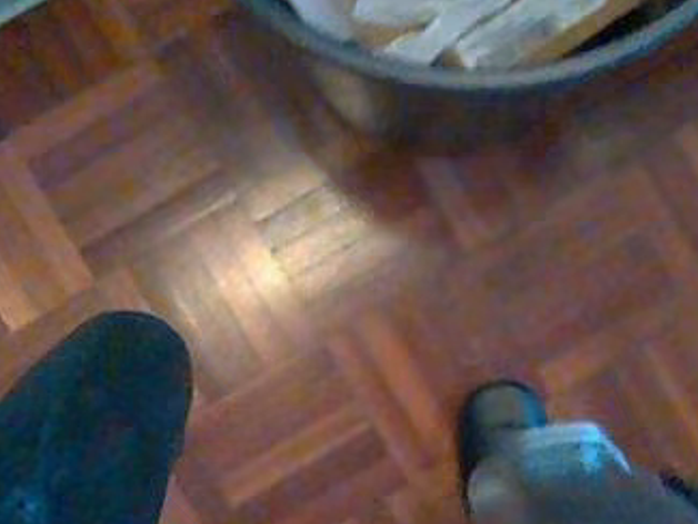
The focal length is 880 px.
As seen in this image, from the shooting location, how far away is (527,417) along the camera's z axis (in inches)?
22.91

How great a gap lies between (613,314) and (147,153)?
1.166ft

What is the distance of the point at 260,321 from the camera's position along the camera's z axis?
62.7cm

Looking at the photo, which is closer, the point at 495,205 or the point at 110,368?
the point at 110,368

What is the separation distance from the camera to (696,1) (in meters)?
0.34

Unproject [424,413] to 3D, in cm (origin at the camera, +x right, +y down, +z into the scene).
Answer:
(5.4, 11.1, 61.6)

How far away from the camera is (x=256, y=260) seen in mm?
630

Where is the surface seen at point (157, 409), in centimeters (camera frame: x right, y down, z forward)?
(-1.9, 1.5, 8.9)

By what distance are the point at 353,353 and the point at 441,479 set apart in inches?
4.39

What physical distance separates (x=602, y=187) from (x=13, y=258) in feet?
1.40

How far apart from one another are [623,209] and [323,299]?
0.23 m

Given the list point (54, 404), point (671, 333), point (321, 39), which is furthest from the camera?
point (671, 333)

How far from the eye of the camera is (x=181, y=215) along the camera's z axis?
634 millimetres

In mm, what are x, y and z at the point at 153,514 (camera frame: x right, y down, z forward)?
(-20, 27, 90)

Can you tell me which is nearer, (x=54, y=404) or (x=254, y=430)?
(x=54, y=404)

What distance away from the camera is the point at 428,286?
622 mm

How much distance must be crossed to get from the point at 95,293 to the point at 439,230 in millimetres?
250

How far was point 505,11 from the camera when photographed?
45.5 centimetres

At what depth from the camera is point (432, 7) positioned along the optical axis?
1.523 feet

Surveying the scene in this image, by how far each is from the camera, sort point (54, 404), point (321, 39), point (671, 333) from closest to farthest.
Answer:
1. point (54, 404)
2. point (321, 39)
3. point (671, 333)

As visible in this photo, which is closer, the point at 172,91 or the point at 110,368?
the point at 110,368

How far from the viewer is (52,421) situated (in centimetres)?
7.2
